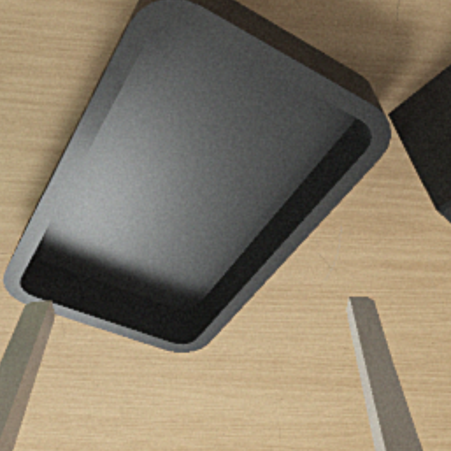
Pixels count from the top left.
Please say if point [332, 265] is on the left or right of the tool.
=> Should be right.
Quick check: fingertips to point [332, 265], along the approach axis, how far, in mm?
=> Approx. 56 mm.
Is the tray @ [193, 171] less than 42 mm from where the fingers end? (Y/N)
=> N.
